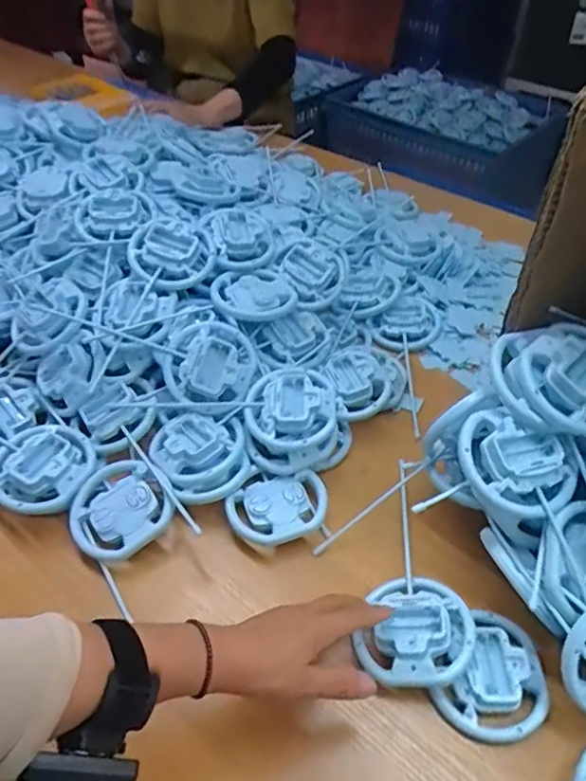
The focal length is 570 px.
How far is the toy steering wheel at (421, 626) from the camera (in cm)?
49.5
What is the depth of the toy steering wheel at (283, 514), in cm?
59.5
